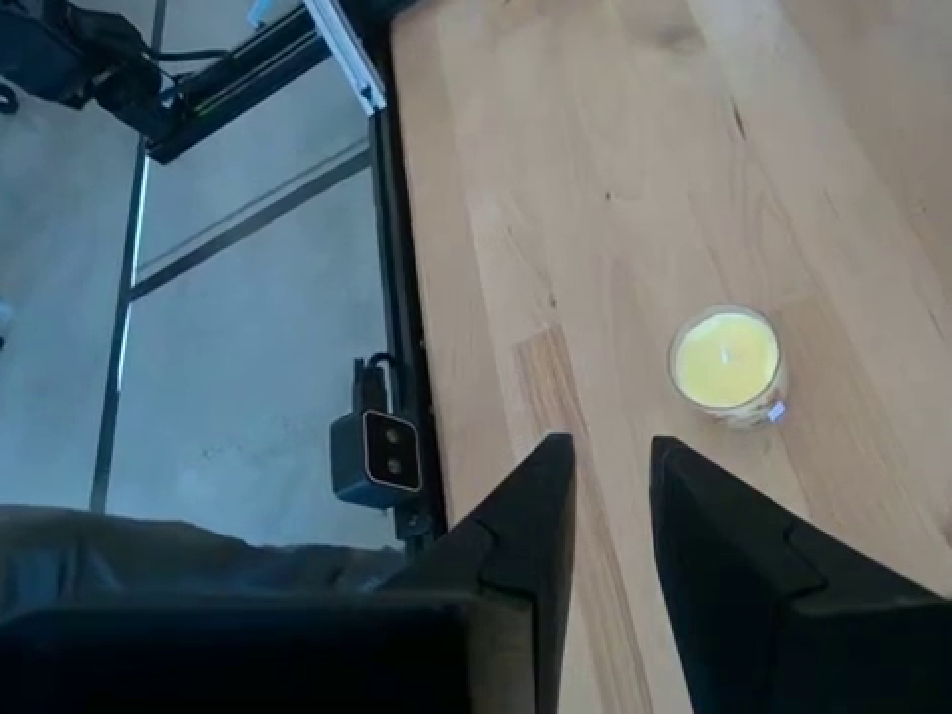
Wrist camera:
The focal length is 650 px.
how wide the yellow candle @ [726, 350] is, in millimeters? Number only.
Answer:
50
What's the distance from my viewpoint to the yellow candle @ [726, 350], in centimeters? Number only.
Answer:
29.6
